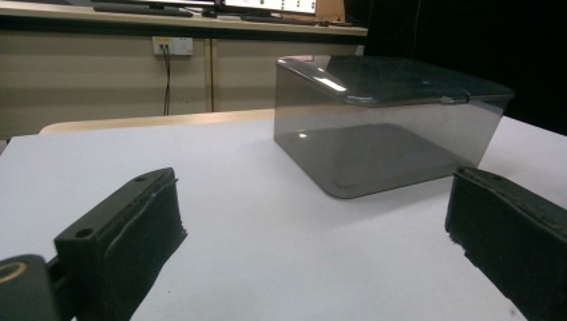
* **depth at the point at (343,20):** 2.07 meters
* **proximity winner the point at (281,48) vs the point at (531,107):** The point at (531,107)
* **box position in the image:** (388,126)
